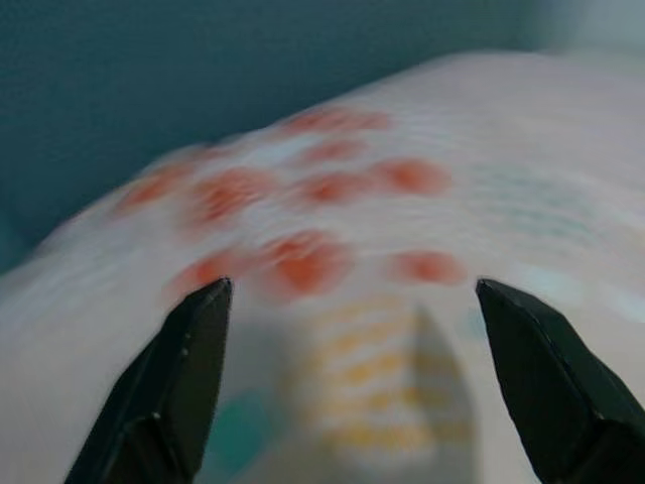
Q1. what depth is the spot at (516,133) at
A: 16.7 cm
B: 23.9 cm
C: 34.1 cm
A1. B: 23.9 cm

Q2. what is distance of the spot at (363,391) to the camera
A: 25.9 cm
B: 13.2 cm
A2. B: 13.2 cm

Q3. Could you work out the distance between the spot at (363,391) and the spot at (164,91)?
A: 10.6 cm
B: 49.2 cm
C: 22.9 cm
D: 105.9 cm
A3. C: 22.9 cm

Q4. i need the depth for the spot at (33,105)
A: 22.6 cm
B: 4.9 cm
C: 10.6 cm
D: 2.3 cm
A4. A: 22.6 cm

